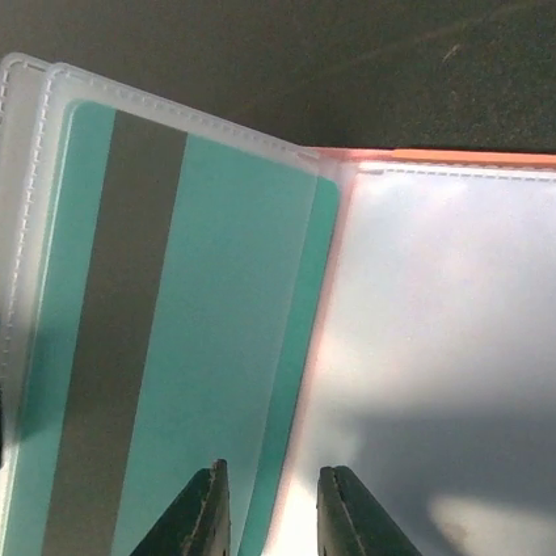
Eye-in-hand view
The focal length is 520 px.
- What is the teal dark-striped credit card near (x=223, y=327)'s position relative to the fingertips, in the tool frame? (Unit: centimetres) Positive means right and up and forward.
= (-1.0, 2.7, 1.5)
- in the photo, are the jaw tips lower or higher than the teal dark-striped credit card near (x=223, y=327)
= lower
